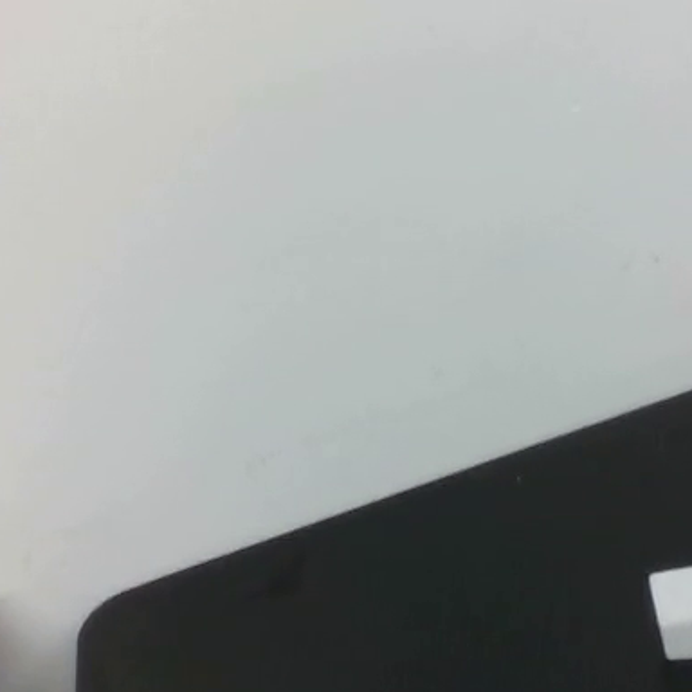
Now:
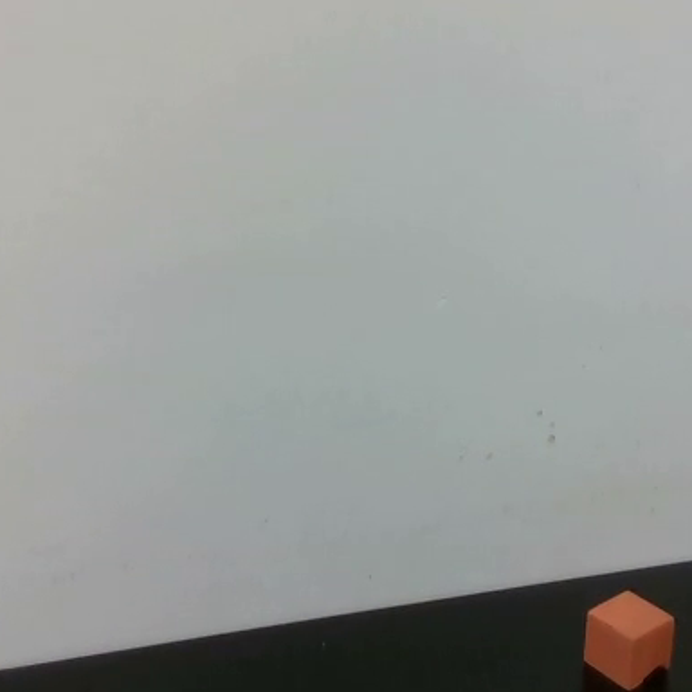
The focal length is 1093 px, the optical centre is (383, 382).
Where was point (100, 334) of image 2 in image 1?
[228, 226]
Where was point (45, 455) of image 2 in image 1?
[208, 354]
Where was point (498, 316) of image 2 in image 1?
[638, 106]
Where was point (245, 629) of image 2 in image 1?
[439, 477]
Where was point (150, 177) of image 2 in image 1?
[237, 51]
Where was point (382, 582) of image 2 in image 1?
[566, 407]
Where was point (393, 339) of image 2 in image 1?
[528, 159]
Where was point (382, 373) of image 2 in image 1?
[524, 198]
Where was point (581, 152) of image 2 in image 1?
out of view
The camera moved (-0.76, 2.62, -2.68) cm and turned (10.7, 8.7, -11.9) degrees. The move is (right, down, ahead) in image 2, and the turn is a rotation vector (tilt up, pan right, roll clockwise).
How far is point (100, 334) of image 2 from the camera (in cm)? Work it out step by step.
Same point in image 1: (228, 226)
Lens distortion: small
Without the rotation = (228, 226) rotated by (-10.7, -8.7, 11.9) degrees = (73, 382)
Shift in y = 382 - 334 = 48 px
Pixels from centre = 382 - 382 = 0 px
Depth = (focal length * move down - pixels from centre * move ahead) / shift = (1093 * 2.62 - 0 * (-2.68)) / 48 = (2863.66 - 0) / 48 = 2863.66 / 48 = 59.7 cm
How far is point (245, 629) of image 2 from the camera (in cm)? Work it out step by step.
Same point in image 1: (439, 477)
Lens distortion: small
Without the rotation = (439, 477) rotated by (-10.7, -8.7, 11.9) degrees = (229, 681)
Shift in y = 681 - 629 = 52 px
Pixels from centre = 681 - 382 = 299 px
Depth = (focal length * move down - pixels from centre * move ahead) / shift = (1093 * 2.62 - 299 * (-2.68)) / 52 = (2863.66 - (-801.32)) / 52 = 3664.98 / 52 = 70.5 cm
